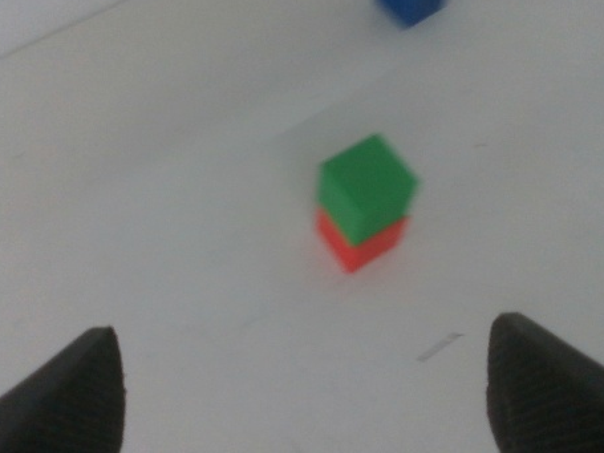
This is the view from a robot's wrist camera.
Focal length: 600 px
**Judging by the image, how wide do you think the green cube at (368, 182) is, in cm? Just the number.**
6.5

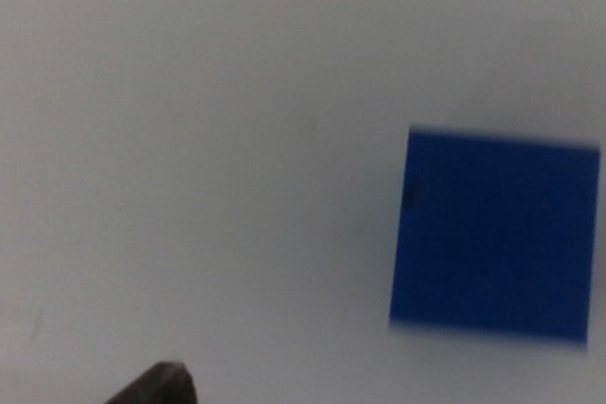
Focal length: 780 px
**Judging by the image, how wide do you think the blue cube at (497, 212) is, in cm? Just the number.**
4.9

